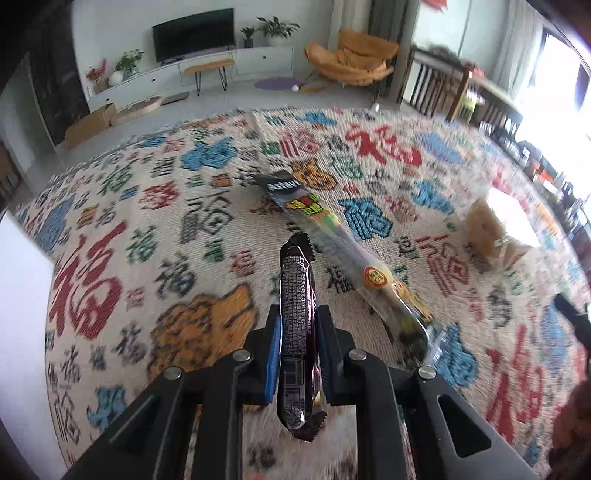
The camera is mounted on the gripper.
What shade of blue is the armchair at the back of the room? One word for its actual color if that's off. Tan
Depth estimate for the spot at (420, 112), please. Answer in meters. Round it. 1.50 m
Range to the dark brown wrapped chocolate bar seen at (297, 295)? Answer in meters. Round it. 0.12 m
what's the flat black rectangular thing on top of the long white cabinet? It's a TV.
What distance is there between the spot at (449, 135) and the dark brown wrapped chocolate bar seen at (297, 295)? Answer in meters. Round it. 0.46 m
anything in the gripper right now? Yes, a dark brown wrapped bar is between the gripper's black fingers.
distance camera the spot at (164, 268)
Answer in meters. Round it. 0.16 m
